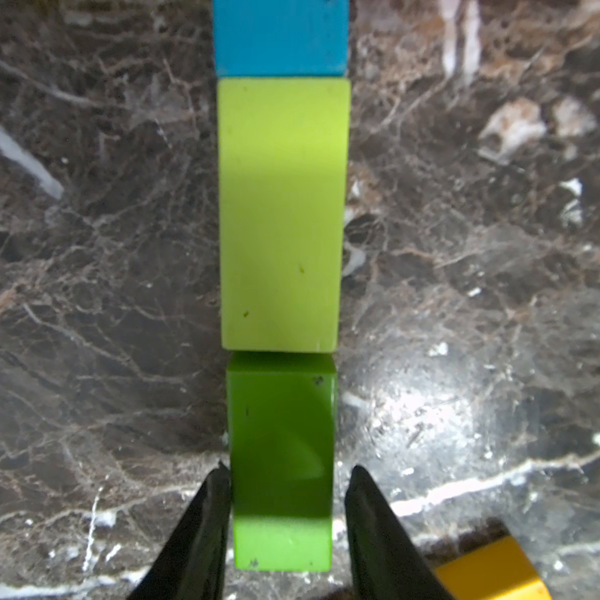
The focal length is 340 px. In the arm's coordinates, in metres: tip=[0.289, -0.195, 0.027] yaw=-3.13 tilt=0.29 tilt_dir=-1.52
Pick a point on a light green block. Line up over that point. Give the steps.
Light green block: at (282, 119)
Going straight down, the gripper lands at: (282, 481)
Offset right in the image ≈ 0.000 m
Offset up in the image ≈ 0.089 m
Image right, in the arm's axes = (cos(yaw), sin(yaw)) = (cos(-3.13), sin(-3.13)) = (-1.000, -0.012)
Image up, in the arm's axes = (-sin(yaw), cos(yaw)) = (0.012, -1.000)
Move = offset right · image right + offset up · image up = 0.000 · (-1.000, -0.012) + 0.089 · (0.012, -1.000) = (0.001, -0.089) m
Goal = tip + move = (0.289, -0.195) + (0.001, -0.089) = (0.290, -0.284) m
Distance to move = √(0.001² + (-0.089)²) = 0.089 m
Lined up already (within 0.02 m)? 0.089 ≥ 0.02, so no
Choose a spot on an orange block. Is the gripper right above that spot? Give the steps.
Orange block: at (495, 571)
Going straight down, the gripper lands at: (282, 481)
Offset right in the image ≈ 0.067 m
Offset up in the image ≈ -0.033 m
Image right, in the arm's axes = (cos(yaw), sin(yaw)) = (cos(-3.13), sin(-3.13)) = (-1.000, -0.012)
Image up, in the arm's axes = (-sin(yaw), cos(yaw)) = (0.012, -1.000)
Move = offset right · image right + offset up · image up = 0.067 · (-1.000, -0.012) + (-0.033) · (0.012, -1.000) = (-0.067, 0.032) m
Goal = tip + move = (0.289, -0.195) + (-0.067, 0.032) = (0.222, -0.163) m
Distance to move = √((-0.067)² + 0.032²) = 0.074 m
Lined up (within 0.02 m)? 0.074 ≥ 0.02, so no
